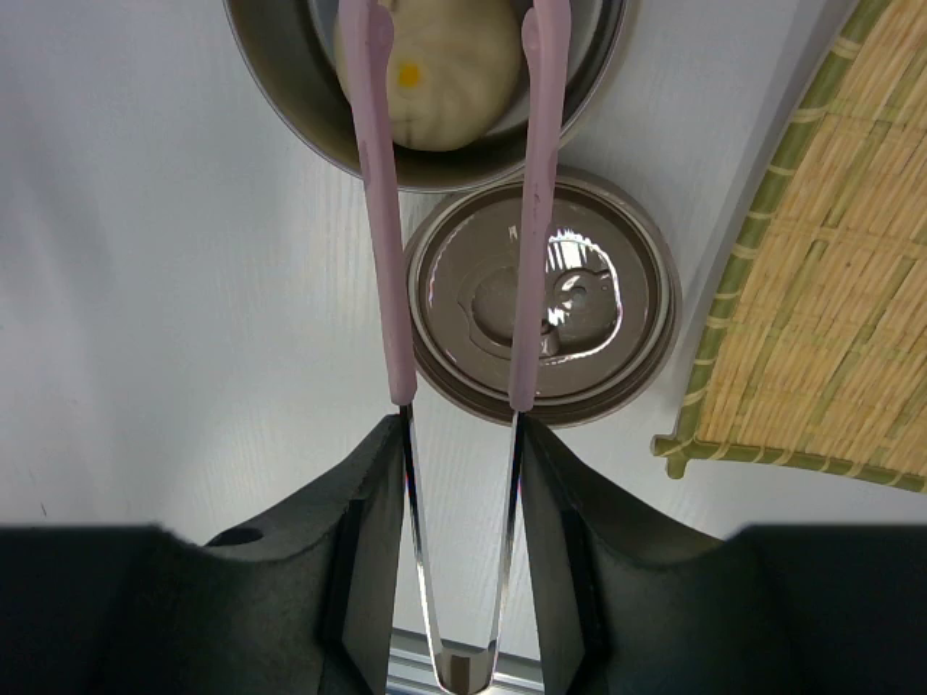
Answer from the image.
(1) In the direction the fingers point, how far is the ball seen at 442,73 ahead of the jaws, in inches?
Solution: 3.5in forward.
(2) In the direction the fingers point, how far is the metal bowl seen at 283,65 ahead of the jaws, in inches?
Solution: 4.1in forward.
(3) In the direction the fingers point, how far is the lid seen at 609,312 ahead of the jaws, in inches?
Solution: 3.4in forward.
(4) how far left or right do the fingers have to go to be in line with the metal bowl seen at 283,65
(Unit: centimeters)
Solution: Best guess: 5.7cm to the left.
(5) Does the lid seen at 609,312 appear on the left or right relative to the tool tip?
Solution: Confirmed: right.
